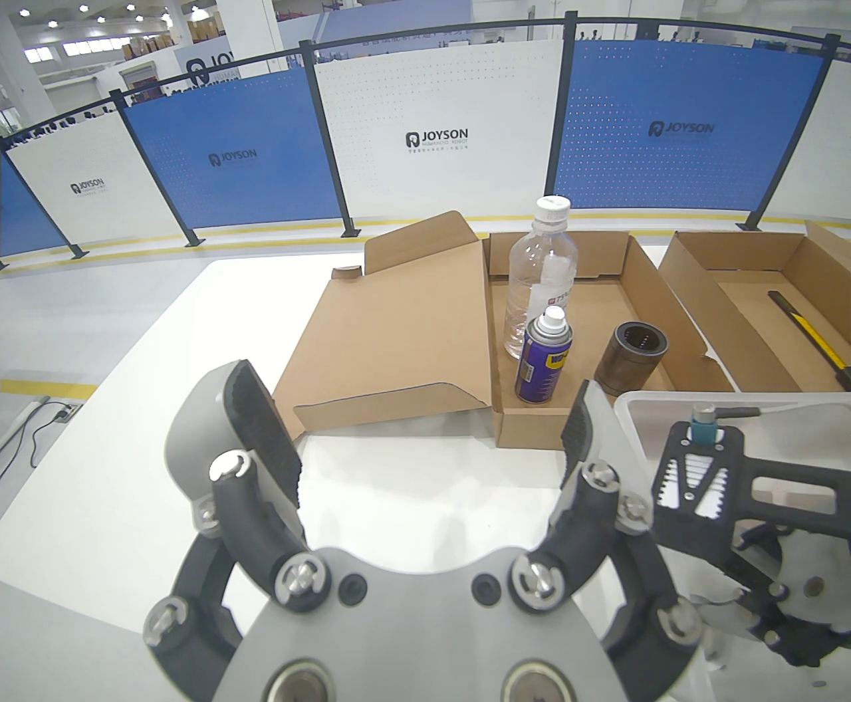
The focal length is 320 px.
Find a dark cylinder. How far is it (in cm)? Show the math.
Pixel: (636, 347)
Opposite edges: (608, 345), (651, 373)
Apparent size = √((651 − 608)² + (373 − 345)²) = 51 px
Real size ≈ 4.9 cm
Distance = focal length × real size / apparent size = 320 × 4.9 / 51 = 30.7 cm
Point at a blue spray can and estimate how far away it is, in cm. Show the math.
Pixel: (548, 340)
Opposite edges: (522, 349), (565, 358)
Apparent size = √((565 − 522)² + (358 − 349)²) = 44 px
Real size ≈ 4.0 cm
Distance = focal length × real size / apparent size = 320 × 4.0 / 44 = 29.1 cm
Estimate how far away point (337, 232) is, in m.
2.561
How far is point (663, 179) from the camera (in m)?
2.010
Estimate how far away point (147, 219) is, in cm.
279.2
